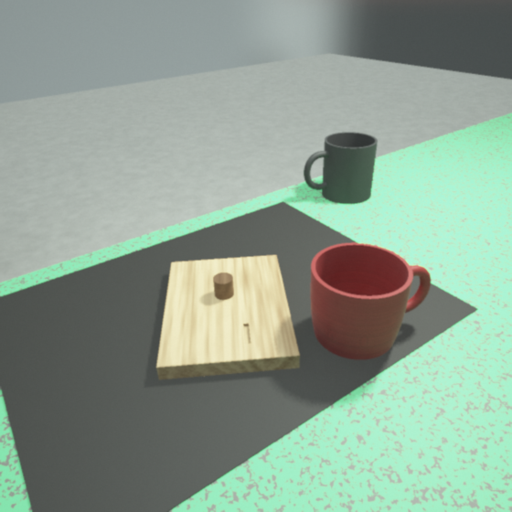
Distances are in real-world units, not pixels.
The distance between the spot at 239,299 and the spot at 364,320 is 13.6 cm.
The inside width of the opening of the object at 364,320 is 8.0 cm.
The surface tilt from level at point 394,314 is 88 deg.
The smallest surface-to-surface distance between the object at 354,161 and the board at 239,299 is 18.1 cm.
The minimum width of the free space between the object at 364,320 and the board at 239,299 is 1.9 cm.
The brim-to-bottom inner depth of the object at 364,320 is 7.0 cm.
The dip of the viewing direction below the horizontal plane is 32 deg.
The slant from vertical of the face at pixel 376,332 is 4 deg.
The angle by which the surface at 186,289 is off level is 0 deg.
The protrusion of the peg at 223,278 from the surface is 2.0 cm.
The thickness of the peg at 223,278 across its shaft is 2.0 cm.
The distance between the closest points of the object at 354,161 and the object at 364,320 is 24.0 cm.
